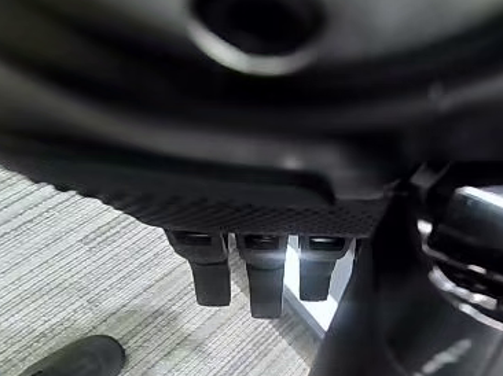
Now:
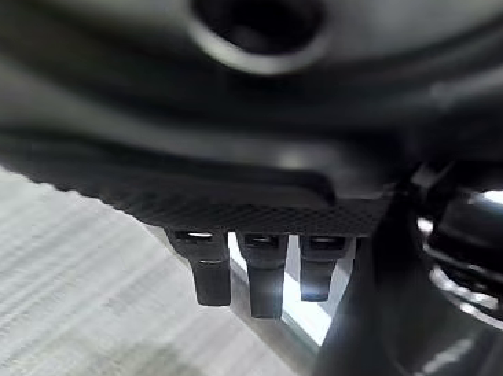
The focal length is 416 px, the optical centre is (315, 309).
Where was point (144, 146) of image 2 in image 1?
on the gripper
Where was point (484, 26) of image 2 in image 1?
on the gripper
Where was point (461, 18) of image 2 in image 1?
on the gripper
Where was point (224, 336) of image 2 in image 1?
hidden
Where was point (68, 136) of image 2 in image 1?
on the gripper
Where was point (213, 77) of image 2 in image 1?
on the gripper
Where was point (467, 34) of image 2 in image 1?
on the gripper
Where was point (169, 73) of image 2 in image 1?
on the gripper
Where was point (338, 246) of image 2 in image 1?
on the gripper
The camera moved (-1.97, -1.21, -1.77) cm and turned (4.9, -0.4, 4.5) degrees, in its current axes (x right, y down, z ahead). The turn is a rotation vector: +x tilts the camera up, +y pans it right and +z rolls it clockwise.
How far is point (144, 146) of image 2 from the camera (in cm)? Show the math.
Same point in image 1: it moves with the camera, so can't triangulate
Depth ~ 5.2 cm
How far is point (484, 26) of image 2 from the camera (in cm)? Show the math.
Same point in image 1: it moves with the camera, so can't triangulate
Depth ~ 4.0 cm
